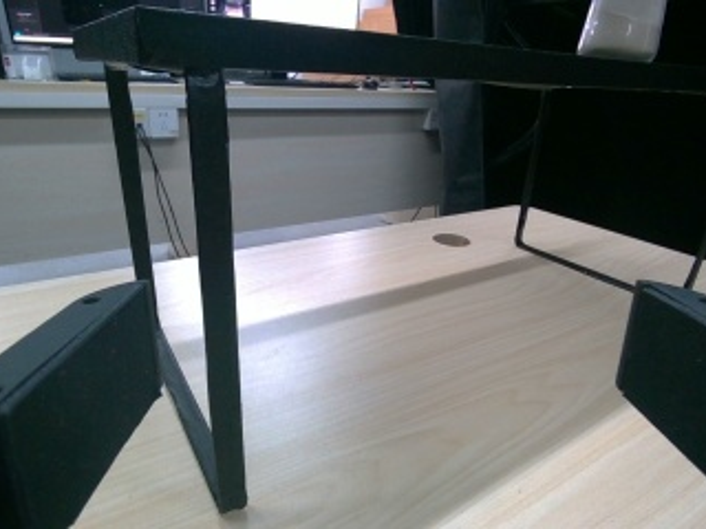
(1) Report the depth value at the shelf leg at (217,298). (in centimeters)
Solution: around 11.5 centimeters
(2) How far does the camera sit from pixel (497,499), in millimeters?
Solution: around 155 millimeters
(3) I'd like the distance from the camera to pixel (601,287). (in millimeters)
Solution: around 329 millimeters
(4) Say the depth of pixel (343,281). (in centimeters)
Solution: around 31.8 centimeters
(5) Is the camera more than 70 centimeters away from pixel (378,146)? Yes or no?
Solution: yes
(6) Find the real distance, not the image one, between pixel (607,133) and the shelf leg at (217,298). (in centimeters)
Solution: around 76.4 centimeters
